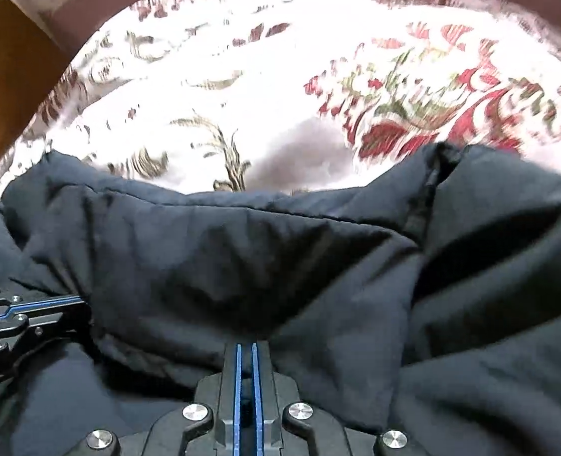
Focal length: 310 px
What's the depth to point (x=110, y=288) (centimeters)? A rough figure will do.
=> 14 cm or so.
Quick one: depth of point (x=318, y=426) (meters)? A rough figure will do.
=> Maybe 0.07 m.
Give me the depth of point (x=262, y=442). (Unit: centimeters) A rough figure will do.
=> About 6 cm from the camera.
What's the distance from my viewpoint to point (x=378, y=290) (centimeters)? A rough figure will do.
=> Maybe 12 cm.
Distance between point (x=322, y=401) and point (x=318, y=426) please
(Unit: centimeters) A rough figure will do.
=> ~4 cm
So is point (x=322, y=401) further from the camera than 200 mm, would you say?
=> Nope.
